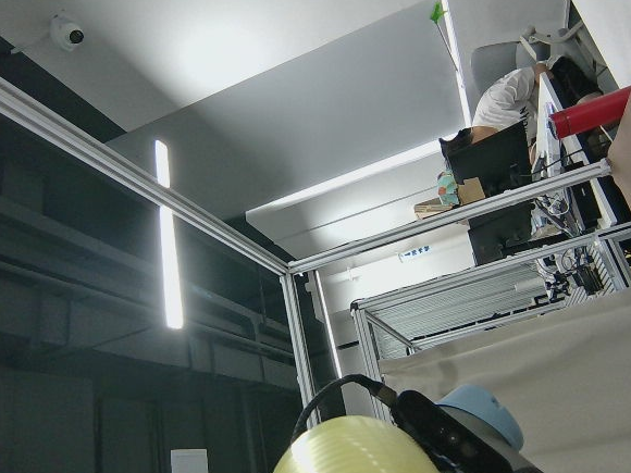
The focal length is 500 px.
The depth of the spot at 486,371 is 1.757 metres.
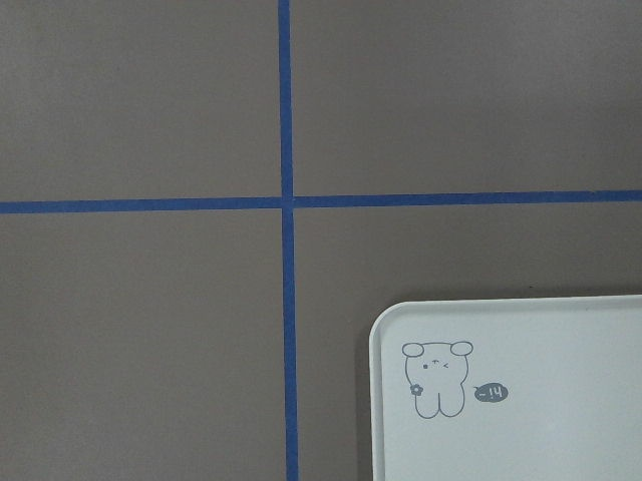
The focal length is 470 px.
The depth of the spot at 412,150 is 0.406 metres.
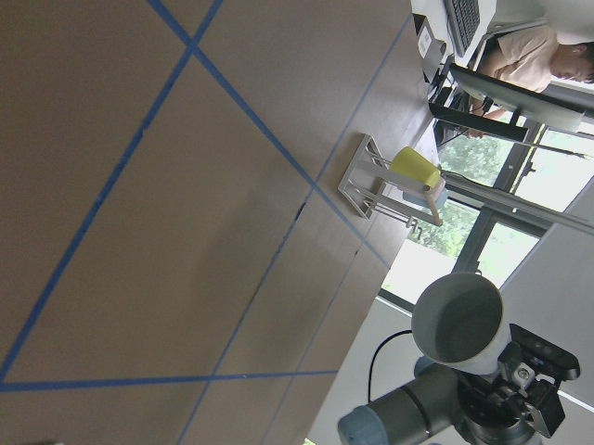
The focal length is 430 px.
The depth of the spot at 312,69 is 0.649 metres.
